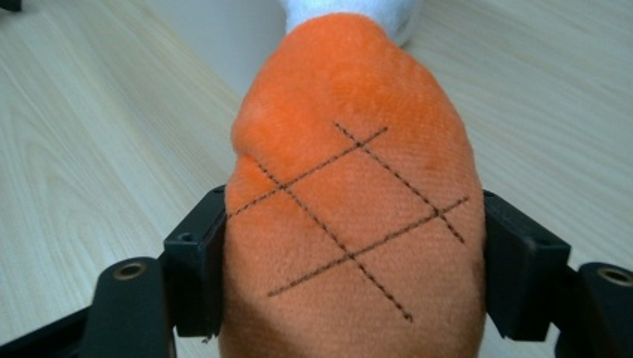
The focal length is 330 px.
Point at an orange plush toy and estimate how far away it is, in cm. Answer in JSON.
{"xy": [354, 243], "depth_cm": 6.7}
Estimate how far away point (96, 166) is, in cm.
23.6
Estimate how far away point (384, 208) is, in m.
0.07
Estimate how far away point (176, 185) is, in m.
0.23
